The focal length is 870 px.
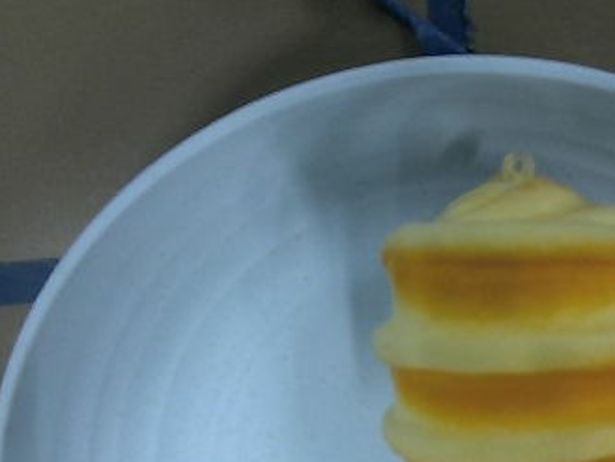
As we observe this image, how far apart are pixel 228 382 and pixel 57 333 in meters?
0.041

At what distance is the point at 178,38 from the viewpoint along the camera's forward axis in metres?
0.190

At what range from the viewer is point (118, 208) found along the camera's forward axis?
6.69 inches

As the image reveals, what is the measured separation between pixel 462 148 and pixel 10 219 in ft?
0.336

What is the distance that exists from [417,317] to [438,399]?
15mm

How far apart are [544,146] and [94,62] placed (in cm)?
9.8

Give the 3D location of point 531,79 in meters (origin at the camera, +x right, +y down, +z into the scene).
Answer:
(0.041, -0.028, 0.158)

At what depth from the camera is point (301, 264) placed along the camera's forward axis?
0.635 feet

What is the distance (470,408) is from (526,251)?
1.16 inches

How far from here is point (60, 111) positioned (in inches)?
7.78

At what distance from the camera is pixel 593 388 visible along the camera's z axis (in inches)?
5.75

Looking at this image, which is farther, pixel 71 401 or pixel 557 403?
pixel 71 401

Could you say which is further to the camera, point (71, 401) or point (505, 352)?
point (71, 401)

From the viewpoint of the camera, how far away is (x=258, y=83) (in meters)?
0.190

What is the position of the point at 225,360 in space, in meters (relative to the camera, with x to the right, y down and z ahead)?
(-0.018, 0.029, 0.201)

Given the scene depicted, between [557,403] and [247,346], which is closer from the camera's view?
[557,403]

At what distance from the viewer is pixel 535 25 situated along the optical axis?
179mm

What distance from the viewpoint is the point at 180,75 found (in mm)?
192

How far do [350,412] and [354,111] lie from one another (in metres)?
0.072

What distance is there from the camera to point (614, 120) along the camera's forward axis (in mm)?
164

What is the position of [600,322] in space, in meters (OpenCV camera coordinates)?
(0.051, 0.016, 0.147)
